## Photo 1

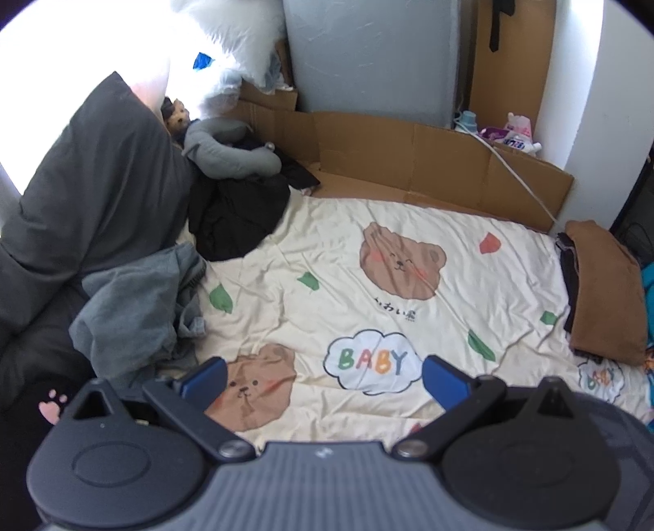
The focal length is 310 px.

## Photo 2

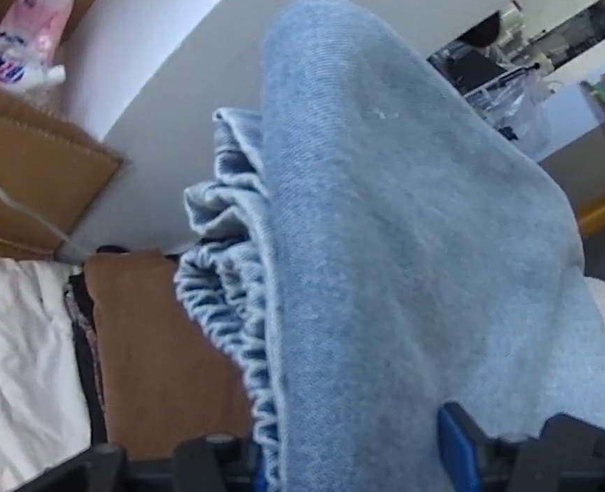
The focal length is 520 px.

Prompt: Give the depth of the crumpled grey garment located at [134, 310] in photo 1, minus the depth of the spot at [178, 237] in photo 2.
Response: -306 mm

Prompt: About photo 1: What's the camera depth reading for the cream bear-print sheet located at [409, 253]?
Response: 649 mm

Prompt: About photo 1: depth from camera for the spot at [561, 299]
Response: 534 mm

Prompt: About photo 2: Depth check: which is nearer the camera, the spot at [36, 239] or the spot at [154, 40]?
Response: the spot at [154, 40]

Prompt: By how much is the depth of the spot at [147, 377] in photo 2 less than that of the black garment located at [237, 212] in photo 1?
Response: 167 mm

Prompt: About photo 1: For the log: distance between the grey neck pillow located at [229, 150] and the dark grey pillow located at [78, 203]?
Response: 378 mm

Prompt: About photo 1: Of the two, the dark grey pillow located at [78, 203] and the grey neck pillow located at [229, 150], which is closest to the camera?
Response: the dark grey pillow

